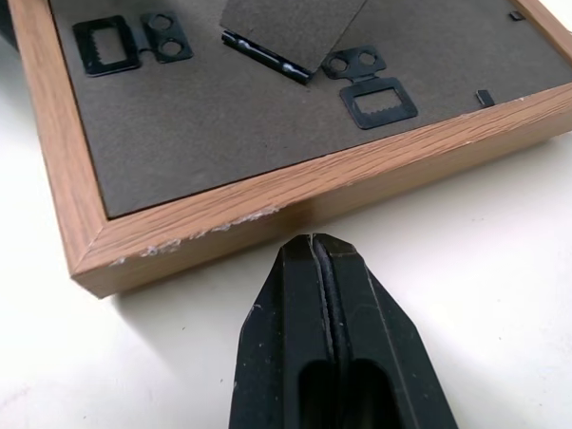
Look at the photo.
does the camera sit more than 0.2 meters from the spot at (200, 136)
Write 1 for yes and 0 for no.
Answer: 0
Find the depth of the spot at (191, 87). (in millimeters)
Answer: Approx. 100 millimeters
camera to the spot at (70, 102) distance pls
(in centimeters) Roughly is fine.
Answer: Approx. 9 centimeters
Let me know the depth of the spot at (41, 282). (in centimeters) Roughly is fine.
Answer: Approx. 10 centimeters
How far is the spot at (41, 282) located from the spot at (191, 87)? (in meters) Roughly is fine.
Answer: Approx. 0.07 meters
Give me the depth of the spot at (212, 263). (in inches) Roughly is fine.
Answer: Approx. 4 inches
